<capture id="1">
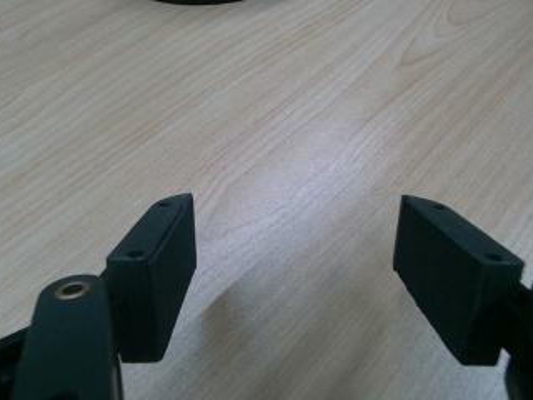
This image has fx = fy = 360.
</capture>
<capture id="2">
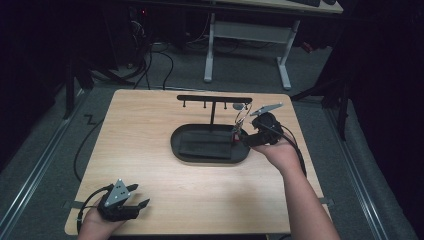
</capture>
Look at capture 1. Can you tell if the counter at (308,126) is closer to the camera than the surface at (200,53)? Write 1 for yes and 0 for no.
1
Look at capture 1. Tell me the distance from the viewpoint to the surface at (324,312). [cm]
11.2
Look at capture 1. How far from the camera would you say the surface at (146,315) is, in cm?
6.9
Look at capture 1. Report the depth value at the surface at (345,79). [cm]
17.2
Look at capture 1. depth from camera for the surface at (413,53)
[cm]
18.0
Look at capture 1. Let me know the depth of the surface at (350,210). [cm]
13.2
